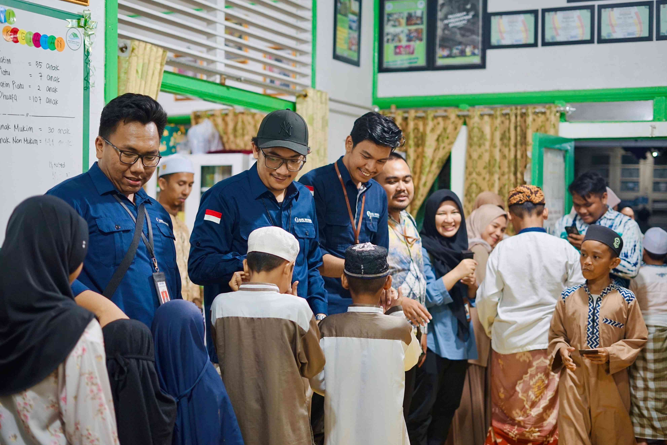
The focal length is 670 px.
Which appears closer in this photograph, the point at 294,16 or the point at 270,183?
the point at 270,183

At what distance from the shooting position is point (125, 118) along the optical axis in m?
1.95

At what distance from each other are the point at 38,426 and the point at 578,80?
19.9 ft

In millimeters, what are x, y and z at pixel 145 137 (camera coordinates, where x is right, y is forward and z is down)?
(-553, 1961, -252)

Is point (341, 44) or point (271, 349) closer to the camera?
point (271, 349)

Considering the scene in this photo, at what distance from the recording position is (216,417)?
70.4 inches

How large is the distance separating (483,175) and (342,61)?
1.82 metres

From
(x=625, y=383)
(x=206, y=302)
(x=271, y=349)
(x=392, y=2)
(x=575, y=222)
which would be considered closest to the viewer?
(x=271, y=349)

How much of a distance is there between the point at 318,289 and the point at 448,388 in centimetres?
162

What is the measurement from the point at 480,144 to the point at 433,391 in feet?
11.9

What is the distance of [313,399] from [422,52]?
517 centimetres

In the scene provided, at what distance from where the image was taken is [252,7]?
5174 millimetres

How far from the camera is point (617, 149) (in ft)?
22.0

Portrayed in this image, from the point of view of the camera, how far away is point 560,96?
21.3 feet

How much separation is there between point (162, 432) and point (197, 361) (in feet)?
0.63

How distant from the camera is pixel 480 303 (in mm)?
4021

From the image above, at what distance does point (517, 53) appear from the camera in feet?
21.8

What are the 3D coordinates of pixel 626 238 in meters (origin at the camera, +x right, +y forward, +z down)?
(1.92, 4.38, 0.10)

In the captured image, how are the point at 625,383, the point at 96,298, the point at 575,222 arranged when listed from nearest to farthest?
the point at 96,298 → the point at 625,383 → the point at 575,222

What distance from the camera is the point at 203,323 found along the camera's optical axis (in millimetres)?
1755

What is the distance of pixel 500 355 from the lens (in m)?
3.96

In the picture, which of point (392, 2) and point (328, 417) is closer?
point (328, 417)

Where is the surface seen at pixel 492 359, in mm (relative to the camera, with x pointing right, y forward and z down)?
(975, 4085, 837)
